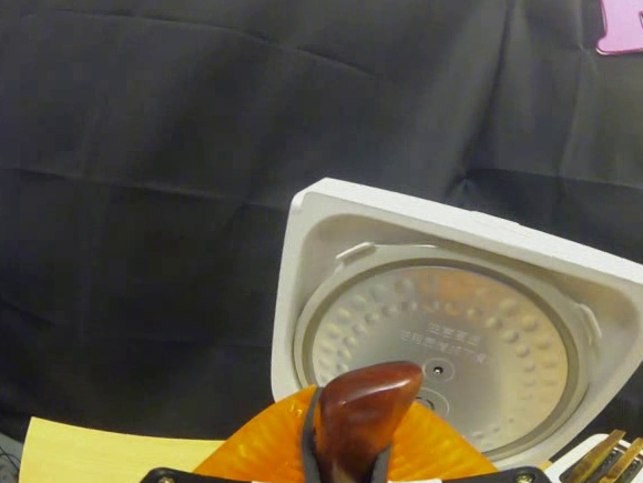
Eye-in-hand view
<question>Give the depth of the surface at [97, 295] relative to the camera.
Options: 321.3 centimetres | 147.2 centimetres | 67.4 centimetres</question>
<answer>67.4 centimetres</answer>
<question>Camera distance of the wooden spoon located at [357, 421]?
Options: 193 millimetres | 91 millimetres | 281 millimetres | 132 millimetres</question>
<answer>91 millimetres</answer>
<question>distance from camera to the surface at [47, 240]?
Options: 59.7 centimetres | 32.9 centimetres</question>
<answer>59.7 centimetres</answer>
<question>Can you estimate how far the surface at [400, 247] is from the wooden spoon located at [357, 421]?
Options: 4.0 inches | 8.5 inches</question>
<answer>4.0 inches</answer>
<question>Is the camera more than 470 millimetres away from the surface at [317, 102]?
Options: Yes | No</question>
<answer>Yes</answer>
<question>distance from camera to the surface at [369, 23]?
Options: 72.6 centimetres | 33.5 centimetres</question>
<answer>72.6 centimetres</answer>
